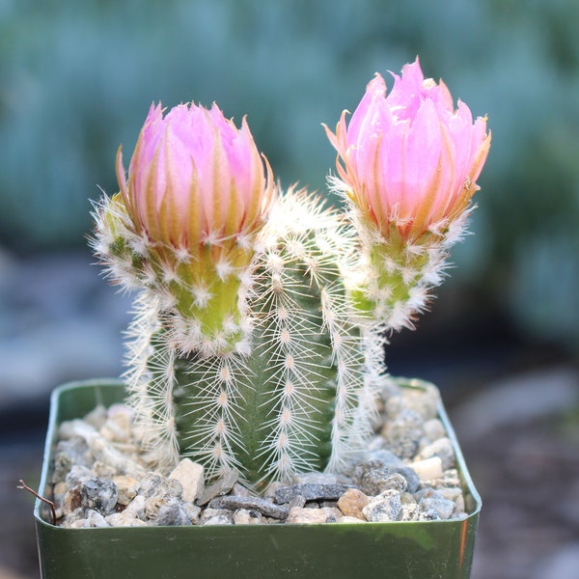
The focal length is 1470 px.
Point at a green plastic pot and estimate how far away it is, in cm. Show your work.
Location: (254, 538)
Edge pixels: (34, 511), (470, 554)
Size in the image = √((470 - 34)² + (554 - 511)²) = 438 px
Physical size ≈ 6.2 cm
Distance = focal length · physical size / size in the image = 1470 · 6.2 / 438 = 20.8 cm
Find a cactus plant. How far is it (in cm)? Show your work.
Location: (279, 278)
Edge pixels: (146, 443), (441, 84)
Size in the image = √((441 - 146)² + (443 - 84)²) = 465 px
Physical size ≈ 7.3 cm
Distance = focal length · physical size / size in the image = 1470 · 7.3 / 465 = 23.1 cm
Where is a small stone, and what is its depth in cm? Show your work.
Location: (250, 505)
Edge pixels: (211, 500), (288, 511)
Size in the image = √((288 - 211)² + (511 - 500)²) = 78 px
Physical size ≈ 1.2 cm
Distance = focal length · physical size / size in the image = 1470 · 1.2 / 78 = 22.6 cm
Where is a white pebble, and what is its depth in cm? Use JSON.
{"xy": [189, 479], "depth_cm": 23.0}
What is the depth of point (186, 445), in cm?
23.8
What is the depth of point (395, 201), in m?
0.221
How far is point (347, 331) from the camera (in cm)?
23.7
